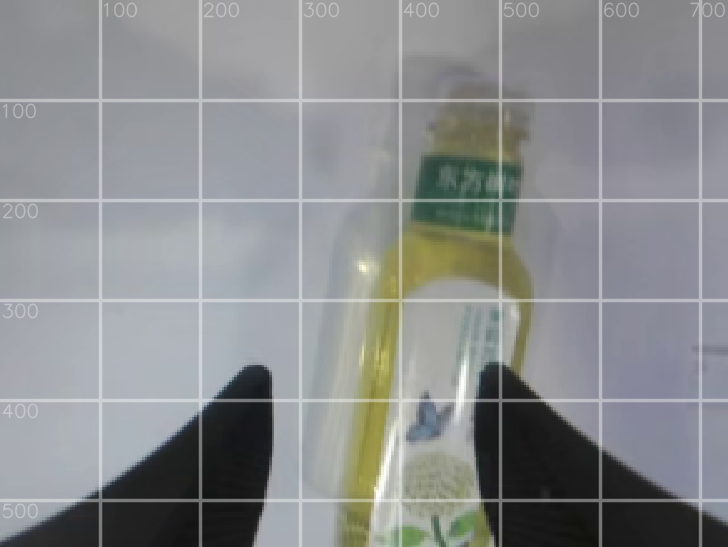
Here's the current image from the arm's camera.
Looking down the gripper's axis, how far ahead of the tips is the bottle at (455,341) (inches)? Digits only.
2.9
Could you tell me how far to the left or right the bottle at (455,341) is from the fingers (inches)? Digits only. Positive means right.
1.2
